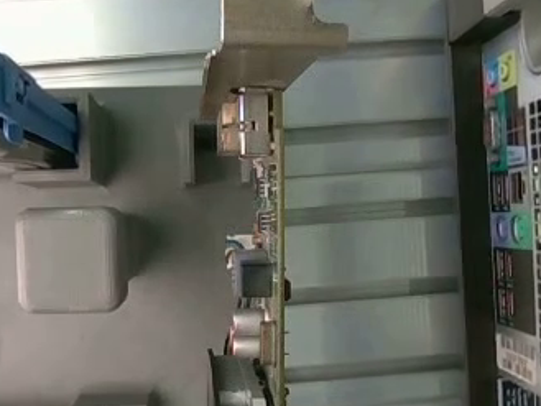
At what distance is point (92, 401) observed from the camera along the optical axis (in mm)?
294

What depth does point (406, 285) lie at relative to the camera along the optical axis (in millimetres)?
330

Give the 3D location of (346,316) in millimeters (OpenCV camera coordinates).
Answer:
(38, 58, 328)

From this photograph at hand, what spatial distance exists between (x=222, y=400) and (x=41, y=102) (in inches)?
4.98

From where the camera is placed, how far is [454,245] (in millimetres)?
333

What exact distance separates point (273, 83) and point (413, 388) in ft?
0.75

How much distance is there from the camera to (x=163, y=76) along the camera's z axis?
32.3 cm

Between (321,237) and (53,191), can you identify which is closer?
(53,191)

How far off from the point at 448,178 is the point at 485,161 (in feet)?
0.07

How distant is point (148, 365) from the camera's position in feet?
1.02

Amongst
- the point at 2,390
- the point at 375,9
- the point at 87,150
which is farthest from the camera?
the point at 375,9

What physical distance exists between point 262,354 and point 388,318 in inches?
7.30

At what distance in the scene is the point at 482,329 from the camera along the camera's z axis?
1.032ft

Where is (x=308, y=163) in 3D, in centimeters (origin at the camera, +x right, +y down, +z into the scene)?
(1.8, -1.9, 32.8)

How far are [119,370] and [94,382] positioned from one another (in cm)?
1.3

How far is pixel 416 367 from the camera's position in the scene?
33.0 centimetres

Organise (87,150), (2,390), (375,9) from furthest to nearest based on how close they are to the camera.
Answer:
(375,9) → (2,390) → (87,150)

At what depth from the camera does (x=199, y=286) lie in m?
0.32

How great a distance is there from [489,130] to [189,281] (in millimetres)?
157

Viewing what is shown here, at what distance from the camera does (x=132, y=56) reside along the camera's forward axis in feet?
1.05

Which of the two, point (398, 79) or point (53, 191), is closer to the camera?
point (53, 191)

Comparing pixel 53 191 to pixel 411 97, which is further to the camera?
pixel 411 97

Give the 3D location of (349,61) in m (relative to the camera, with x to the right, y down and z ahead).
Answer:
(0.038, -0.069, 0.330)
